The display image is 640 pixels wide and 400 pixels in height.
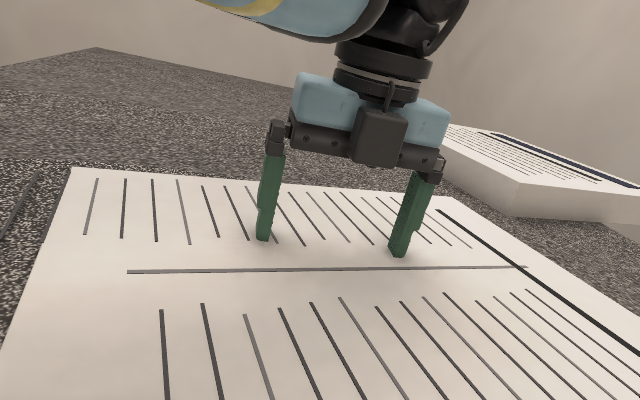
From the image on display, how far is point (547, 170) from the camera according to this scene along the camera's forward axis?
68.1 cm

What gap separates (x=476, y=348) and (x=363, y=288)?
84 mm

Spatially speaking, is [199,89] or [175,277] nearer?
[175,277]

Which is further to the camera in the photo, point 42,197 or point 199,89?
point 199,89

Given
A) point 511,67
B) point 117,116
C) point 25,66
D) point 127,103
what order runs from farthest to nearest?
point 511,67 → point 25,66 → point 127,103 → point 117,116

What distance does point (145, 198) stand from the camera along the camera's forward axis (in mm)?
360

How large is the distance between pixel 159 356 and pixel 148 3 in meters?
1.97

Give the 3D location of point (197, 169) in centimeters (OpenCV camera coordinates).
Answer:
(-13.6, -3.4, 46.3)

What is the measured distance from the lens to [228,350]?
217 millimetres

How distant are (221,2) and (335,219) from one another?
0.854ft

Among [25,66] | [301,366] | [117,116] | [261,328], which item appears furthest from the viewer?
[25,66]

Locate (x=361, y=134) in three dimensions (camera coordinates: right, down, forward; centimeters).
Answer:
(2.7, -4.3, 27.3)

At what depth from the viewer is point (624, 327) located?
0.34 m

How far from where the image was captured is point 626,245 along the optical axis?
56.5 centimetres

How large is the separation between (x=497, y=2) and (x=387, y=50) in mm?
1625

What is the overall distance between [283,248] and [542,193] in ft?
1.35

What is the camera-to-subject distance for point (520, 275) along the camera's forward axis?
38.8cm

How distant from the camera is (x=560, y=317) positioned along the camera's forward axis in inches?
13.03

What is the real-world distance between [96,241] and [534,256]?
0.41 m

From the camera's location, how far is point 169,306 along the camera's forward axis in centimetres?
23.9

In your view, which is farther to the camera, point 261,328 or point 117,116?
point 117,116

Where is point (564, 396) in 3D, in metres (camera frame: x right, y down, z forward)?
(0.143, 0.115, 0.244)

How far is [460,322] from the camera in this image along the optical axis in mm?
292
